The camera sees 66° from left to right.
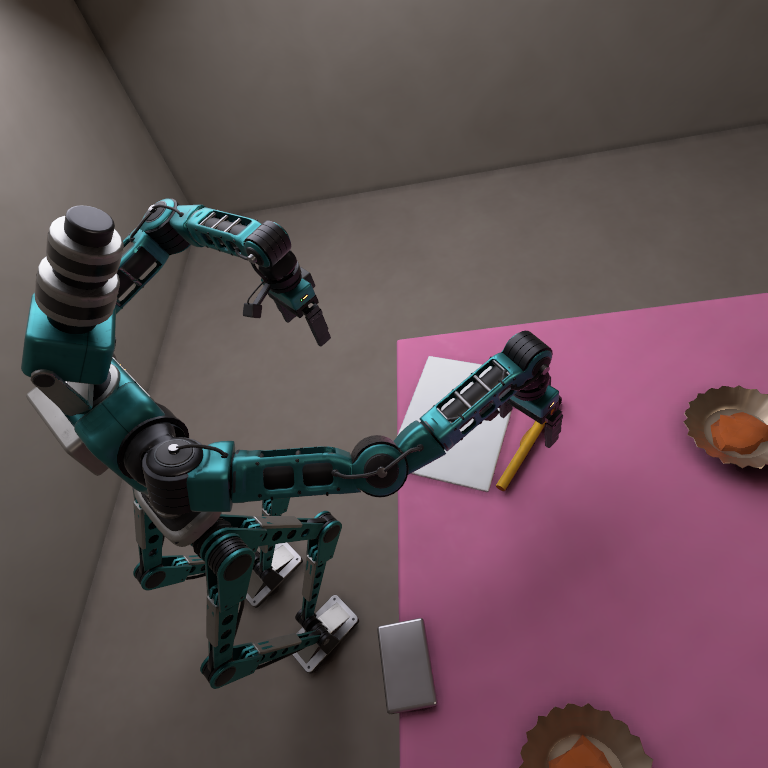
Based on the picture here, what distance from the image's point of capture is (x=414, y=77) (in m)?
2.572

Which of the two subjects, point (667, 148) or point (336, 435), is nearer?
point (336, 435)

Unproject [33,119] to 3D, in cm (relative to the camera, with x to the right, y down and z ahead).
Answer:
(-120.2, -90.7, 203.6)

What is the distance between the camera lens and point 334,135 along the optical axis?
279.4cm

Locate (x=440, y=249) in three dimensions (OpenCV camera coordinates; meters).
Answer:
(0.255, -0.608, 2.683)

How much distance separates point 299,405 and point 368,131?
1.367 metres

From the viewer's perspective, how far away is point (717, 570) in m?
0.998

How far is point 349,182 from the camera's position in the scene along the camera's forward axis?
3001 millimetres

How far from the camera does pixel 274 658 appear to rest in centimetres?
154.3

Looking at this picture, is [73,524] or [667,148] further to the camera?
[667,148]

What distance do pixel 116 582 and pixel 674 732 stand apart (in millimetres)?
1789

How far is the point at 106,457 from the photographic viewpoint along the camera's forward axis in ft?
2.897

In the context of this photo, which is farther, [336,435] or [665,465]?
[336,435]

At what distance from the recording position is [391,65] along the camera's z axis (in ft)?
8.305

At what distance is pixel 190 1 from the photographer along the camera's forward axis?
233.7 cm

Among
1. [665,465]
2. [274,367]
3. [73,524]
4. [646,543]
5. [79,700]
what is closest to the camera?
[646,543]

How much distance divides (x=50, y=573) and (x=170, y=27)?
6.981 ft

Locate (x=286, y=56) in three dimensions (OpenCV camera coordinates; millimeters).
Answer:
(-411, -1382, 2504)

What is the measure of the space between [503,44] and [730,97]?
1.066 meters

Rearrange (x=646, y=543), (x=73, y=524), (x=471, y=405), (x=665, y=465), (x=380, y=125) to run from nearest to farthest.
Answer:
(x=471, y=405)
(x=646, y=543)
(x=665, y=465)
(x=73, y=524)
(x=380, y=125)

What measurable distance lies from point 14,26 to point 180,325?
123.2 centimetres

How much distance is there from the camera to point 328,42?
8.063ft

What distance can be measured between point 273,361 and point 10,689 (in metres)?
1.390
